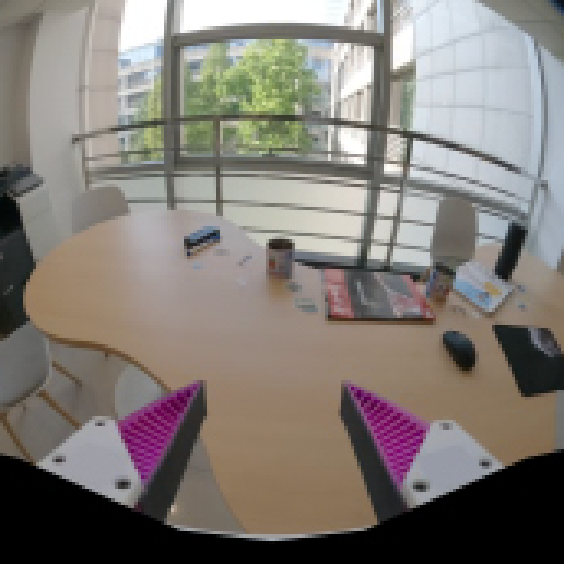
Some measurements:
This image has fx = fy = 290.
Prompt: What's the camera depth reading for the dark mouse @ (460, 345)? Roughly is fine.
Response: Roughly 0.5 m.

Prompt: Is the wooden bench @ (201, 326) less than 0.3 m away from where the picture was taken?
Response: no

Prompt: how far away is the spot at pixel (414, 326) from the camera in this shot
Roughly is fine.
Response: 0.6 m from the camera.

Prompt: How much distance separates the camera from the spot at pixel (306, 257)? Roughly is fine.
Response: 2.2 m or so.

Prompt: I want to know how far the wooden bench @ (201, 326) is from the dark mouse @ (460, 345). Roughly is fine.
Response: Around 0.6 m, point to point.

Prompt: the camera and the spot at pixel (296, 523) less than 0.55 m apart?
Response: yes

